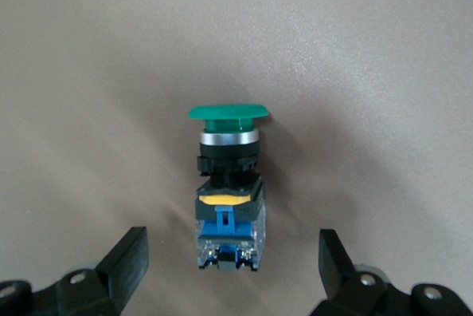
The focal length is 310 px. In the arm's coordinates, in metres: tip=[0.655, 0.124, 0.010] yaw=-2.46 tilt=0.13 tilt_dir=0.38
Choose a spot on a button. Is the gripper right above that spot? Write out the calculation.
Button: pixel (229, 196)
Going straight down, the gripper lands at: (236, 238)
Offset right in the image ~ 0.002 m
Offset up in the image ~ 0.029 m
Image right, in the arm's axes = (cos(yaw), sin(yaw)) = (cos(-2.46), sin(-2.46)) = (-0.777, -0.630)
Image up, in the arm's axes = (-sin(yaw), cos(yaw)) = (0.630, -0.777)
Move = offset right * image right + offset up * image up = 0.002 * (-0.777, -0.630) + 0.029 * (0.630, -0.777) = (0.017, -0.024) m
Goal = tip + move = (0.655, 0.124) + (0.017, -0.024) = (0.672, 0.100) m
Distance to move = sqrt(0.017**2 + (-0.024)**2) = 0.029 m
Lined up (within 0.02 m)? 0.029 >= 0.02, so no
